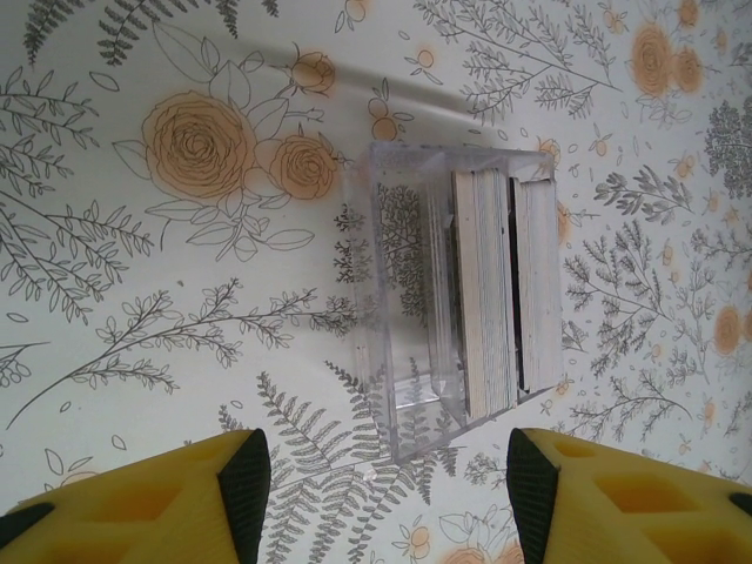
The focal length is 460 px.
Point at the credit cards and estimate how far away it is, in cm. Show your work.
Pixel: (499, 294)
Edge pixels: (481, 172), (494, 411)
Apparent size = √((494 − 481)² + (411 − 172)²) = 239 px
Physical size ≈ 8.3 cm
Depth = focal length × physical size ÷ apparent size = 460 × 8.3 ÷ 239 = 16.0 cm
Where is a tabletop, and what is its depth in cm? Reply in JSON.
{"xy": [178, 294], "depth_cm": 17.1}
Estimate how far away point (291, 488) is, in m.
0.198
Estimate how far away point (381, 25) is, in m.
0.203
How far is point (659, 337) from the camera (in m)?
0.321
